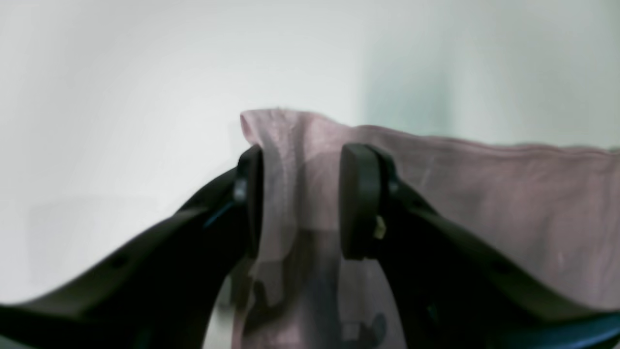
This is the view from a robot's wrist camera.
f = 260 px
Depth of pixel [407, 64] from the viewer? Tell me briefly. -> Estimated at 134 millimetres.
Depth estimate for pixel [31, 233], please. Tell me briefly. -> That's 106 millimetres.
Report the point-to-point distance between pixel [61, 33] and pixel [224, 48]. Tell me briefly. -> Close to 68 millimetres.
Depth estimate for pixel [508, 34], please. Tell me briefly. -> Depth: 142 millimetres.
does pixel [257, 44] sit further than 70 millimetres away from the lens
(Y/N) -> Y
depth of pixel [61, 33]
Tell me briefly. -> Around 111 millimetres.
